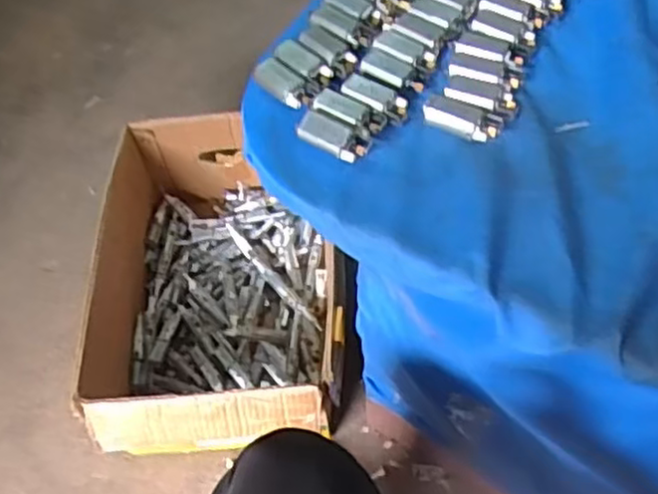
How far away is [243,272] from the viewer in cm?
110.1

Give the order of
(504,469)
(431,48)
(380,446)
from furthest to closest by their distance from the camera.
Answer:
(380,446)
(504,469)
(431,48)

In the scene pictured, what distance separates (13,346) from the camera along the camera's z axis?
1.095 m

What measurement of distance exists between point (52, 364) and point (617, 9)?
3.057ft

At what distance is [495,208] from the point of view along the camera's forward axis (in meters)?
0.413

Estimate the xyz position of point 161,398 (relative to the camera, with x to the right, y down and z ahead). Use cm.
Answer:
(-19.0, 17.3, 82.1)

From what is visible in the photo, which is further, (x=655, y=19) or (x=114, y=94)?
(x=114, y=94)

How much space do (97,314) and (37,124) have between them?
0.534m

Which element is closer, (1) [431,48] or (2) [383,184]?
(2) [383,184]

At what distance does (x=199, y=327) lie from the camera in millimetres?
1037

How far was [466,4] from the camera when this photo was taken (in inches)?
19.41

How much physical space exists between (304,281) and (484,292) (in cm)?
70.7

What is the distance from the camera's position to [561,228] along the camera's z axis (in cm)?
40.1

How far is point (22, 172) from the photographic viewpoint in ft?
4.042

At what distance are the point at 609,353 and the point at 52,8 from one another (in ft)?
4.665

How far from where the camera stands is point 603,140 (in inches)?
16.84

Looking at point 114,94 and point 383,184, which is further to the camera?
point 114,94

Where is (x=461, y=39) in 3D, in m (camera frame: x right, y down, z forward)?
(0.088, -0.137, 0.472)

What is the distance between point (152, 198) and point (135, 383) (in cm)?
29.5

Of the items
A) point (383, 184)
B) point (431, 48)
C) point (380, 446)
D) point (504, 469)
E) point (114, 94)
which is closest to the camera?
point (383, 184)

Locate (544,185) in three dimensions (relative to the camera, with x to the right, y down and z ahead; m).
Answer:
(0.126, -0.036, 0.418)

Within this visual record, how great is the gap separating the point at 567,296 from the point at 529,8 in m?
0.217

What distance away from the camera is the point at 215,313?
1055 millimetres
